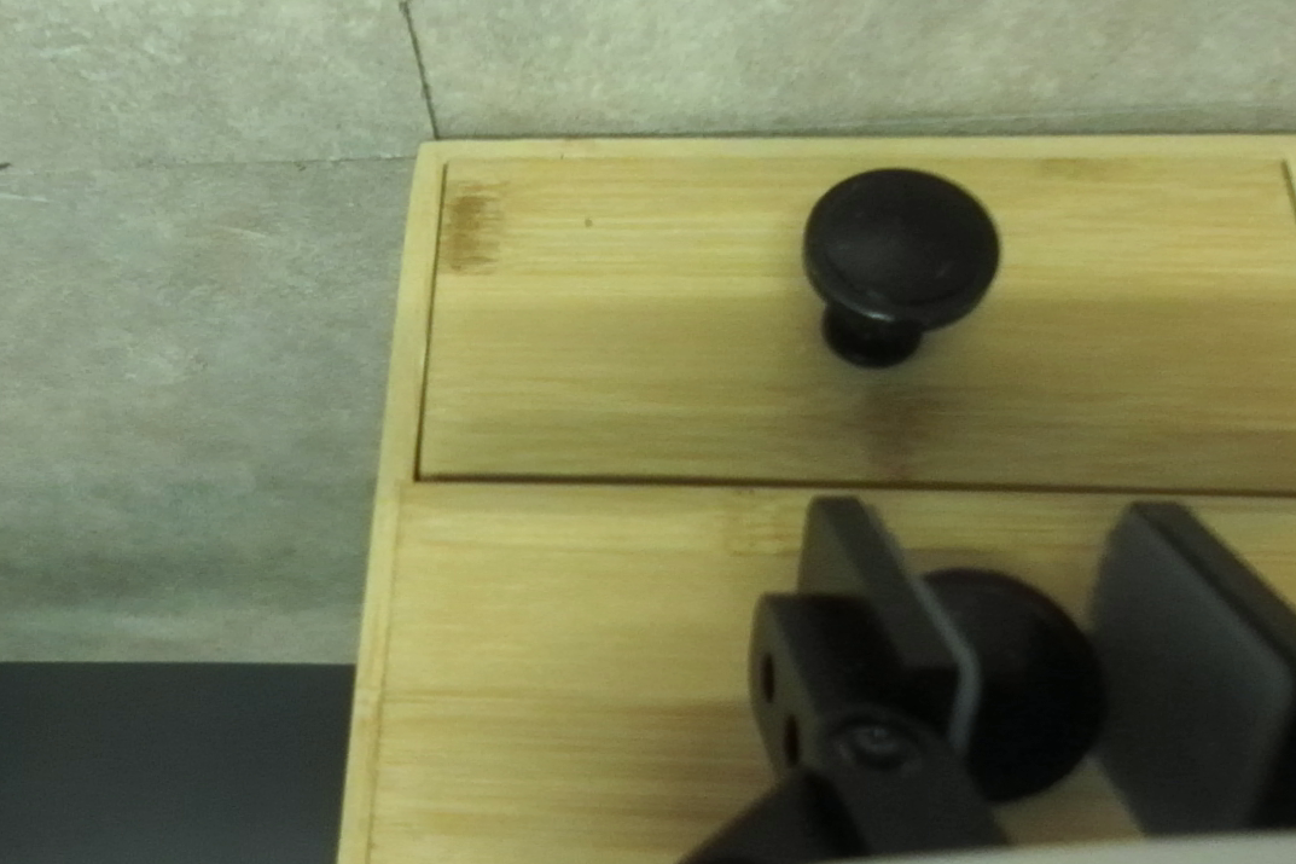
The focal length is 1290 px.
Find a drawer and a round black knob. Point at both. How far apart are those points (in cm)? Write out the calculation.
Drawer: at (631, 364), depth ≈ 22.7 cm
Round black knob: at (896, 233), depth ≈ 20.7 cm
Difference in the image plane ≈ 4.4 cm
Depth difference = 22.7 - 20.7 = 2.0 cm
Total distance = √(difference in the image plane² + depth difference²) = √(4.4² + 2.0²) = 4.8 cm
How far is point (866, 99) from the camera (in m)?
0.243
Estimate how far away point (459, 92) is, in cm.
24.8
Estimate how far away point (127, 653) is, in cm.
55.5
